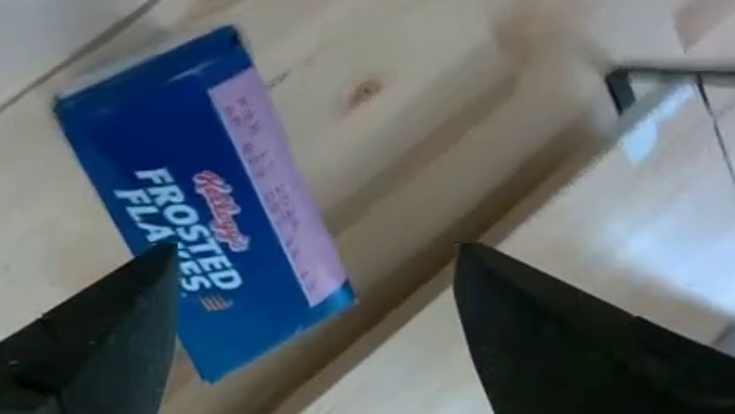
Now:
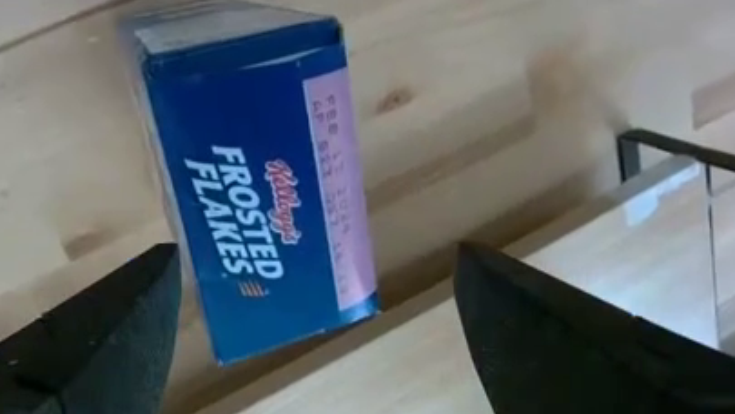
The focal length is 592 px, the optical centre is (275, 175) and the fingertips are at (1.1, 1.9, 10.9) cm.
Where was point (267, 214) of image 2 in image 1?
[209, 226]
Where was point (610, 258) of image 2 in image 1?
[623, 201]
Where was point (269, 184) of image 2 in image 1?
[202, 196]
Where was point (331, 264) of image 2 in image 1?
[288, 262]
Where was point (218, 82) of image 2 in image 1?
[127, 110]
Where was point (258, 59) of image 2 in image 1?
[161, 79]
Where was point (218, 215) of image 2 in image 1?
[161, 237]
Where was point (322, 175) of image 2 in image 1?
[254, 176]
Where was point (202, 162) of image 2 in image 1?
[131, 190]
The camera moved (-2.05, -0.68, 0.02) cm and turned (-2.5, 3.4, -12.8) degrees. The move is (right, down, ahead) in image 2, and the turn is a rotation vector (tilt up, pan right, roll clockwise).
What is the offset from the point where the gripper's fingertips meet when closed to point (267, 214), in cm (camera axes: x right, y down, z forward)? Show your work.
Match in image 1: (209, 226)
Lens distortion: small
With the camera's turn undone = (209, 226) rotated by (2.5, -3.4, 12.8) degrees = (167, 181)
Parallax in x = 167 − 267 = -100 px
Pixels from centre = 167 − 275 = -108 px
Depth = (focal length × move right − pixels from centre × move ahead) ÷ parallax = (592 × (-2.05) − (-108) × 0.02) ÷ (-100) = (-1213.6 − (-2.16)) ÷ (-100) = -1211.44 ÷ (-100) = 12.1 cm
Right of the camera = (x − centre x) × depth ÷ focal length = (267 − 275) × 12.1 ÷ 592 = -0.2 cm
Down from the camera = (y − centre y) × depth ÷ focal length = (214 − 175) × 12.1 ÷ 592 = 0.8 cm
From the fingertips = (right, down, depth) − fingertips = (-0.2, 0.8, 12.1) − (1.1, 1.9, 10.9) = (-1.3, -1.1, 1.2) cm
If I closed now, would that point be between the fingertips? maybe
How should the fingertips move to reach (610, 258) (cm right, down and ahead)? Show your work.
Match in image 1: (623, 201)
Lens distortion: small
With the camera's turn undone = (623, 201) rotated by (2.5, -3.4, 12.8) degrees = (565, 245)
Parallax in x = 565 − 610 = -45 px
Pixels from centre = 565 − 275 = 290 px
Depth = (focal length × move right − pixels from centre × move ahead) ÷ parallax = (592 × (-2.05) − 290 × 0.02) ÷ (-45) = (-1213.6 − 5.8) ÷ (-45) = -1219.4 ÷ (-45) = 27.1 cm
Right of the camera ≈ 15.5 cm
Down from the camera ≈ 3.9 cm
From the fingertips = (right, down, depth) − fingertips = (15.5, 3.9, 27.1) − (1.1, 1.9, 10.9) = (14.4, 2.0, 16.2) cm
If I closed now, would that point be between the fingertips? no
